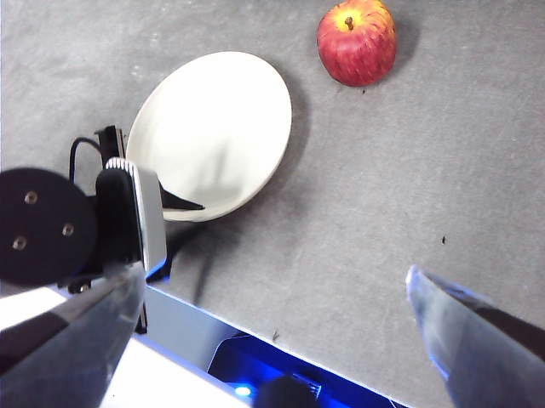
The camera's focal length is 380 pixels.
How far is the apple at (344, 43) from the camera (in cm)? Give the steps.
True span ~ 7.0 cm
Opposite edges: (317, 43), (396, 43)
Span in pixels = 396 - 317 = 79 px
Distance = focal length * true span / span in pixels = 380 * 7.0 / 79 = 33.7 cm
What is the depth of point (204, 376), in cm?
35.5
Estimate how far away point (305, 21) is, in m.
0.440
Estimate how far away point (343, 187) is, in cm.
35.7
